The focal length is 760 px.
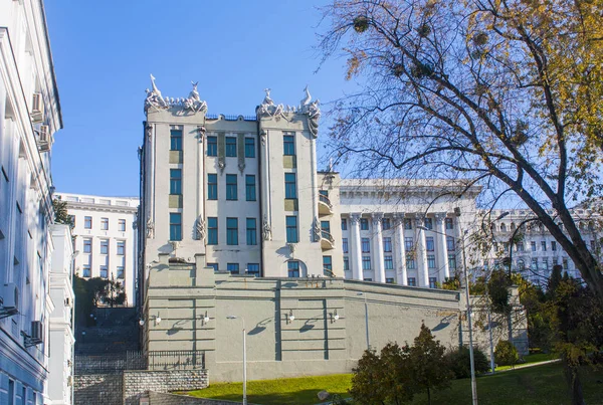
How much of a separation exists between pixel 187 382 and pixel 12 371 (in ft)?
77.8

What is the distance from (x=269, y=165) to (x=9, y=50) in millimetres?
37071

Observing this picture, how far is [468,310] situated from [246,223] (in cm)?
2810

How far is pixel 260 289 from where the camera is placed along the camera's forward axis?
152 ft

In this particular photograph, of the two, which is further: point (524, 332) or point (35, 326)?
point (524, 332)

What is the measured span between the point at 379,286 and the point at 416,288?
268cm

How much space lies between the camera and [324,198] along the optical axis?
188 feet

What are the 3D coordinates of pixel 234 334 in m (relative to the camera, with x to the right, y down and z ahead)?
(-3.97, 7.82, 45.00)

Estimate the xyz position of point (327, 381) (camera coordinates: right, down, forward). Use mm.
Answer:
(1484, 10360, 43875)

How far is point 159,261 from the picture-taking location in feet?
151

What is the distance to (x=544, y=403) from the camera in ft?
105

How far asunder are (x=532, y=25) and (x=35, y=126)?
18973mm

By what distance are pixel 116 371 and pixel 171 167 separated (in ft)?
50.5

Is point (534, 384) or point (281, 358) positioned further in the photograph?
point (281, 358)

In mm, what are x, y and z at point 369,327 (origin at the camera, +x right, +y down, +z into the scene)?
(4220, 7751, 47125)

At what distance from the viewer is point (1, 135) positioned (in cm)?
1745

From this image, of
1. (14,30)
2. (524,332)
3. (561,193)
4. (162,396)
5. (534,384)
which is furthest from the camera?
(524,332)

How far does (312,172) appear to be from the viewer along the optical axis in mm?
54875

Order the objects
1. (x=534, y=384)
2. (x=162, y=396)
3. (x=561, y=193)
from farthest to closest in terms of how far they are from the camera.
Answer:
(x=162, y=396) → (x=534, y=384) → (x=561, y=193)

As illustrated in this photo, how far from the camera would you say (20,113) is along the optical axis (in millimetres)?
20281

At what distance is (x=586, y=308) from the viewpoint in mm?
24516

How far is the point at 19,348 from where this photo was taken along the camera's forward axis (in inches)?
811
